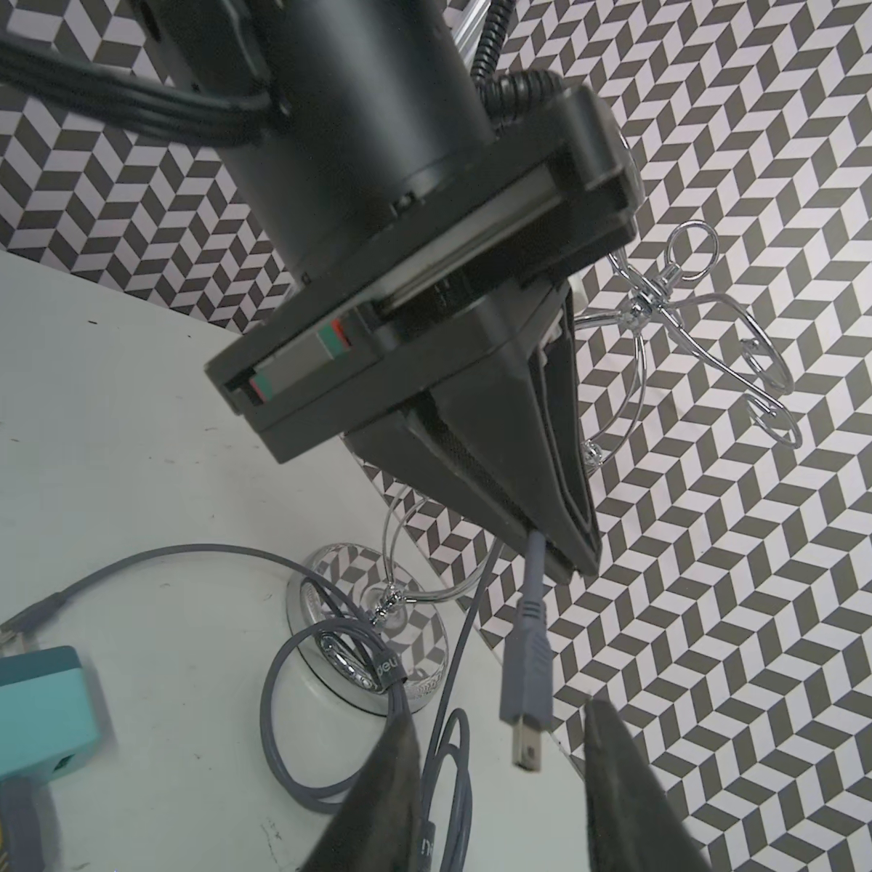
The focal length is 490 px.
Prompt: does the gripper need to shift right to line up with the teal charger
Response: No.

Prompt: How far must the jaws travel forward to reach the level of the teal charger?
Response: Approx. 73 millimeters.

